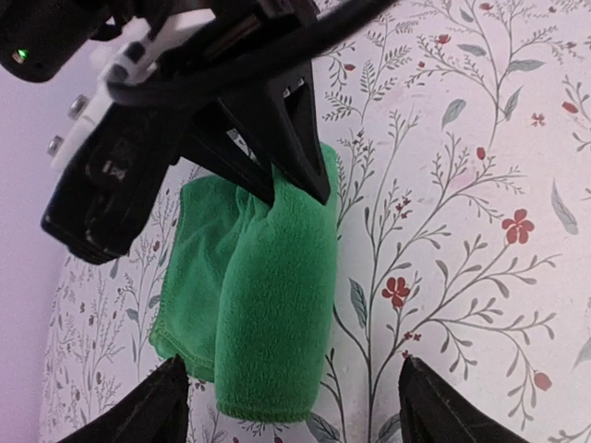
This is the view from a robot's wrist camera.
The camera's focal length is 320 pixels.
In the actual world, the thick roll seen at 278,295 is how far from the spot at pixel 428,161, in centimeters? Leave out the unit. 12
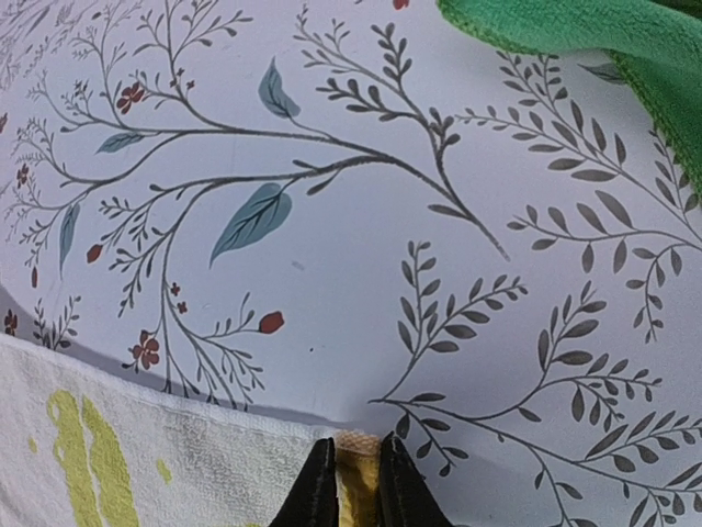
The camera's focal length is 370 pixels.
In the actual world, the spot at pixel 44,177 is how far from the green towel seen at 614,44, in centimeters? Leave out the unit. 24
